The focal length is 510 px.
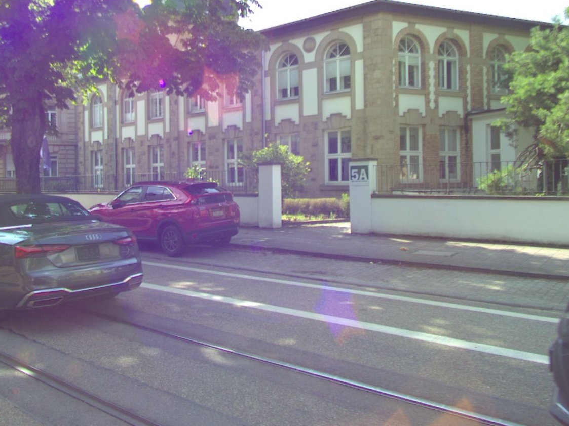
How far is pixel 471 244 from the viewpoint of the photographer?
38.2ft

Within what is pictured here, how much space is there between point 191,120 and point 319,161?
7.78 meters

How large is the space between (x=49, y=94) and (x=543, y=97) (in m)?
14.4

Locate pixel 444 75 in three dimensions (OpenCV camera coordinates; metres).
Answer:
(6.44, -5.47, 21.35)

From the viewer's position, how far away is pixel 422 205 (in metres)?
12.7

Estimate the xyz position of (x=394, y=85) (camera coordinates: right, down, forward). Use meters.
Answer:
(4.18, -4.78, 19.89)

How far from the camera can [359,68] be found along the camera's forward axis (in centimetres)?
1992

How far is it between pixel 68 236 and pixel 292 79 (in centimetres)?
1824

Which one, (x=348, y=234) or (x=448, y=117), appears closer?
(x=348, y=234)

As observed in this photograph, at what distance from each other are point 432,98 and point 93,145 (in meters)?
19.8

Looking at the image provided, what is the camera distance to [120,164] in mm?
28572

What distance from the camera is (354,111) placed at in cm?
2016

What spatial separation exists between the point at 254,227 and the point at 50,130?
315 inches

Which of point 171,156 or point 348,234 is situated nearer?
point 348,234

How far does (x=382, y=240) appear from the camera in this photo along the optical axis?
1266 centimetres

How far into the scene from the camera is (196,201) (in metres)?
10.8

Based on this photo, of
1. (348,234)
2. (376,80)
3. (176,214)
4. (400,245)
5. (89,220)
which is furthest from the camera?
(376,80)

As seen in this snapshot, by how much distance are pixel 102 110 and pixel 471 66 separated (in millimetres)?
20154

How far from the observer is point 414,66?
2091 cm

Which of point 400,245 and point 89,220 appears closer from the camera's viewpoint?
point 89,220

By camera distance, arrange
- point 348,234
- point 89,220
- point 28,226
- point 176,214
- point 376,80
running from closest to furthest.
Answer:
1. point 28,226
2. point 89,220
3. point 176,214
4. point 348,234
5. point 376,80

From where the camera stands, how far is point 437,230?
12542 mm

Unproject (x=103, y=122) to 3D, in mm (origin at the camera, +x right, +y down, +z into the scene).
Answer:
(-11032, -5354, 29400)
